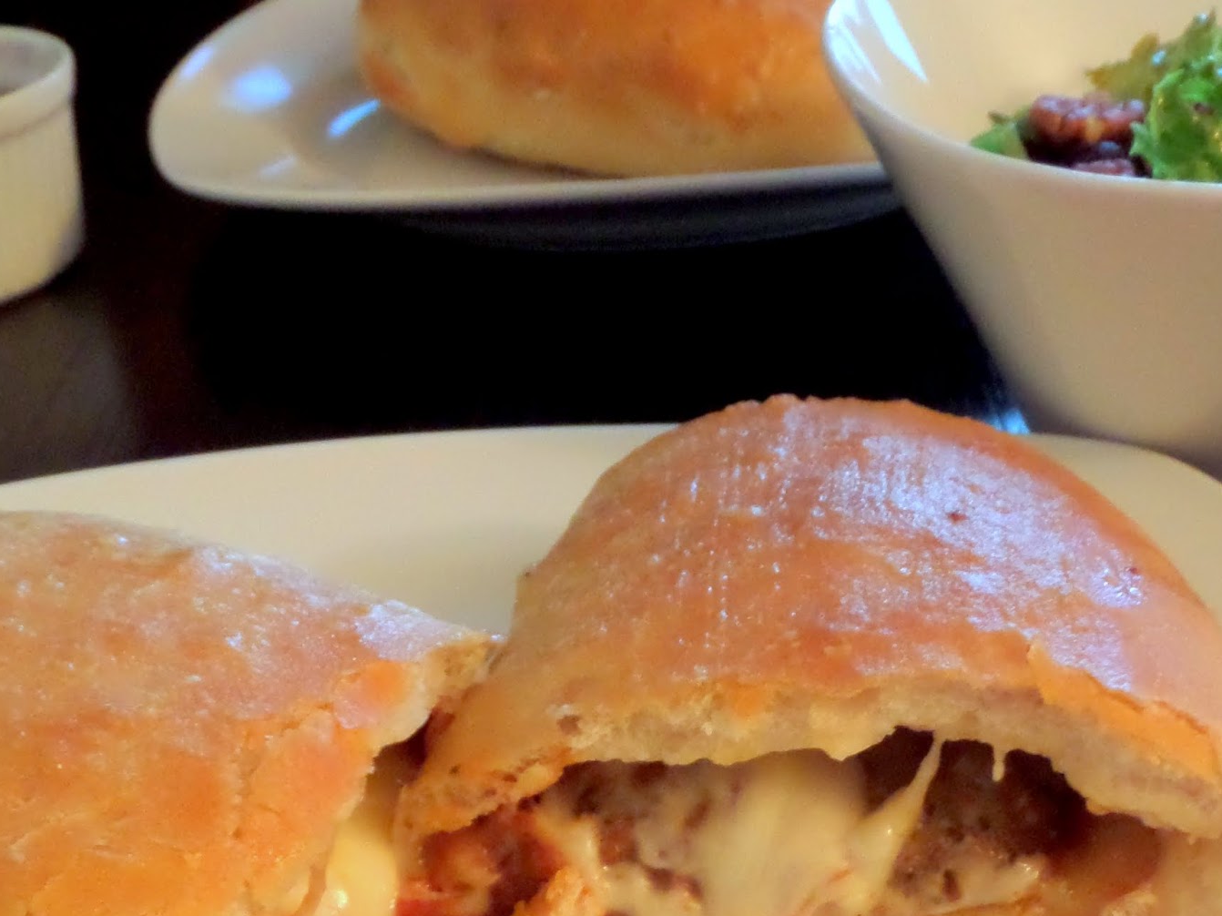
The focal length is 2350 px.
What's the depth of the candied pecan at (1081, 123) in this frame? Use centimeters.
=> 50.3cm or so.
